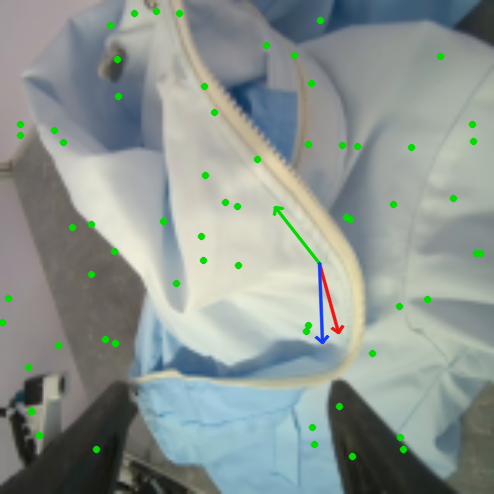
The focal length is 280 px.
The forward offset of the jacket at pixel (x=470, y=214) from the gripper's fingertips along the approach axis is 9 centimeters.
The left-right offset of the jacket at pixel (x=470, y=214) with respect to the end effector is 15 centimeters right.
